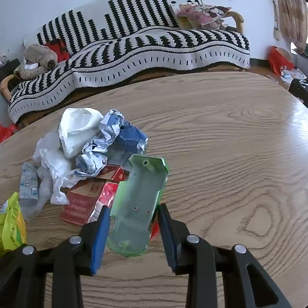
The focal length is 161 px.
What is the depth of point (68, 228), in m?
0.194
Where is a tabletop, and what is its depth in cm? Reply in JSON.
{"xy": [251, 156], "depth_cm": 18.2}
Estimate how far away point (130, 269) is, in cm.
14.7
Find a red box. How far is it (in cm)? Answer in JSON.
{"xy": [84, 205], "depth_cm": 17.8}
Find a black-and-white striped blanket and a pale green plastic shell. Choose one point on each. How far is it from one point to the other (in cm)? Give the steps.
Black-and-white striped blanket: at (134, 56), depth ~ 67.0 cm
Pale green plastic shell: at (139, 198), depth ~ 12.1 cm
Difference in the image plane ~ 60.1 cm
Depth difference = 67.0 - 12.1 = 54.9 cm
Total distance = sqrt(difference in the image plane**2 + depth difference**2) = sqrt(60.1**2 + 54.9**2) = 81.4 cm
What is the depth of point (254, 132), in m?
0.202
